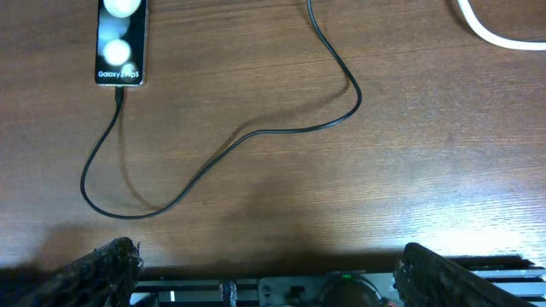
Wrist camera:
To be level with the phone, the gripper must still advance 32.4 centimetres.
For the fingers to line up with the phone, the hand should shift 19.9 centimetres left.
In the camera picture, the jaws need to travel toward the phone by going up.
